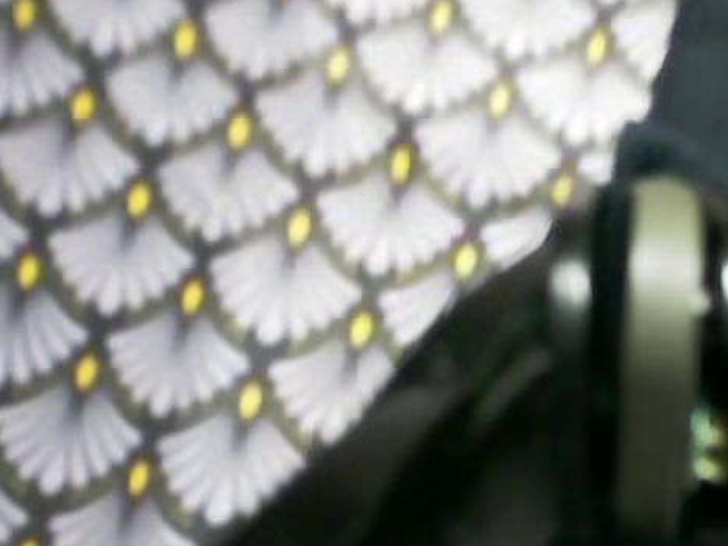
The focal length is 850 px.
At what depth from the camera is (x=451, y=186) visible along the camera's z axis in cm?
20.4

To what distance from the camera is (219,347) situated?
8.25 inches

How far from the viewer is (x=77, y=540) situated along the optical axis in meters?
0.21

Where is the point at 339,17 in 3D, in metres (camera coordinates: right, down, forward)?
(-0.005, -0.062, 0.218)

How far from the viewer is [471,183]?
203mm

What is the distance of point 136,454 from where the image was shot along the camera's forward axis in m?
0.21

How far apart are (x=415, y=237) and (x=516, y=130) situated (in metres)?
0.04

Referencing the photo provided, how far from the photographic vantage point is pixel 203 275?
0.700 ft

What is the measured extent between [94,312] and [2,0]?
0.269ft

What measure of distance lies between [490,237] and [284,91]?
0.199 feet

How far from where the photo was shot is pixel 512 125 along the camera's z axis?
203 mm

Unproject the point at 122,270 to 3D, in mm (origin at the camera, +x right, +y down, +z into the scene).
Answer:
(-52, 0, 219)

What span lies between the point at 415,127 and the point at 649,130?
0.06 metres

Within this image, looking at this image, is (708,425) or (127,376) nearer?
(708,425)

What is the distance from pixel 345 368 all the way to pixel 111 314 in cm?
5.4

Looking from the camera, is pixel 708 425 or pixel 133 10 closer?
pixel 708 425

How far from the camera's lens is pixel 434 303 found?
0.20 m

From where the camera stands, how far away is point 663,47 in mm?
197

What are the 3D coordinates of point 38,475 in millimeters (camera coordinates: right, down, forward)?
(-68, 45, 215)

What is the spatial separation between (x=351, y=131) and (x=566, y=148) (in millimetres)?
51
